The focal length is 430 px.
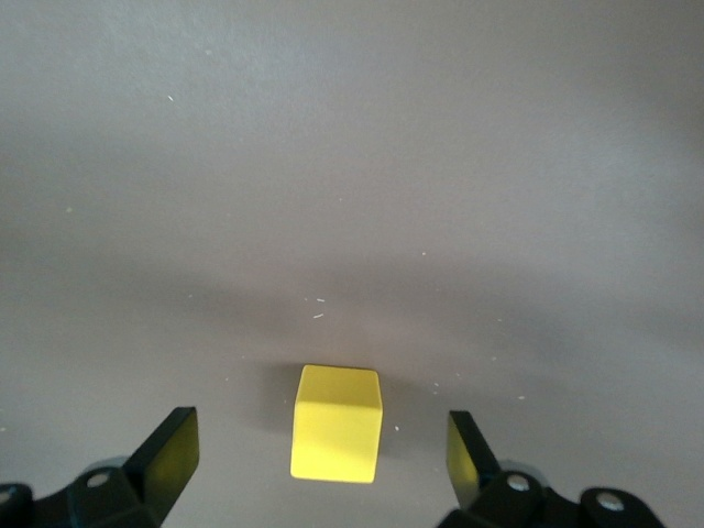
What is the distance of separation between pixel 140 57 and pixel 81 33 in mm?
35

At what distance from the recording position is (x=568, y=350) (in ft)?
0.927

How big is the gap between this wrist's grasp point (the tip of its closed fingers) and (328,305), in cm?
11.9

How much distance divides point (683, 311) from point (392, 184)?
8.23 inches

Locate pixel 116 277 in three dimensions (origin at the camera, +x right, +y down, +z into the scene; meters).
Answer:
(-0.156, 0.008, 0.276)

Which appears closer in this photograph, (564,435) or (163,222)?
(163,222)

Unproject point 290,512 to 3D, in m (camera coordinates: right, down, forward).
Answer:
(-0.047, 0.183, 0.314)

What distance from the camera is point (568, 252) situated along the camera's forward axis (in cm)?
26.8

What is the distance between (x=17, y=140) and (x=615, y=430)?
435mm

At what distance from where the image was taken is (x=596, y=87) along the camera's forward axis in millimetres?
247

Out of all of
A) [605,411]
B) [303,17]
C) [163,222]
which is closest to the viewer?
[303,17]

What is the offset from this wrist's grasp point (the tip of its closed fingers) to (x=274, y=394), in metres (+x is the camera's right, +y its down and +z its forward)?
(-0.044, 0.029, 0.129)

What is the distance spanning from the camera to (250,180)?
0.261m

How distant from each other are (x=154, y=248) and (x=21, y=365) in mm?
131

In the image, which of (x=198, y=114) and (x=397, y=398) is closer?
(x=198, y=114)

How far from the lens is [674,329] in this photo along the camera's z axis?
0.914ft

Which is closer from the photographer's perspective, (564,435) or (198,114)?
(198,114)

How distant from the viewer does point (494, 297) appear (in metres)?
0.275

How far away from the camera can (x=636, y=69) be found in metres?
0.245

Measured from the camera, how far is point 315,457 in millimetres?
248

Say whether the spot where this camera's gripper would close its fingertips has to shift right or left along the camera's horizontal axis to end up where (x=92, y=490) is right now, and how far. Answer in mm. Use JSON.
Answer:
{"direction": "left", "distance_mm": 52}

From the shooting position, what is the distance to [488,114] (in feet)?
0.824

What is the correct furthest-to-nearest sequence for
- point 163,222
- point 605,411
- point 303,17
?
point 605,411 → point 163,222 → point 303,17

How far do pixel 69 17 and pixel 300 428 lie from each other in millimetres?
271

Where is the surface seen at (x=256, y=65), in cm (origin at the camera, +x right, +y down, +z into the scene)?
(-5.7, -11.7, 24.7)

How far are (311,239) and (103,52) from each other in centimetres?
16.3

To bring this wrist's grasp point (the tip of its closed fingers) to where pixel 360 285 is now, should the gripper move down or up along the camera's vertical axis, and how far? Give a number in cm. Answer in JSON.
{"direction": "up", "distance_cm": 4.7}
